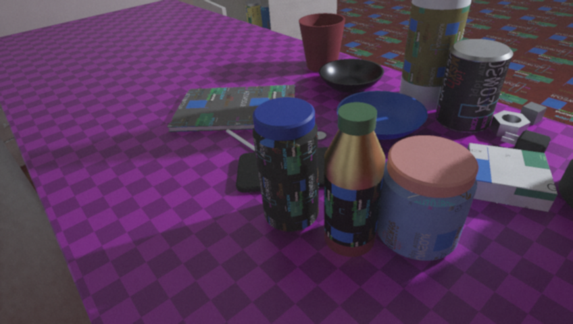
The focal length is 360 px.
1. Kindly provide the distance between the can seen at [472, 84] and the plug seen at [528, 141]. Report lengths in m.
Approximately 0.096 meters.
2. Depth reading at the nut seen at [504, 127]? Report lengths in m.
Approximately 0.478 meters.
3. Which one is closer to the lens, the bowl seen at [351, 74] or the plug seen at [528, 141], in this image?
The plug.
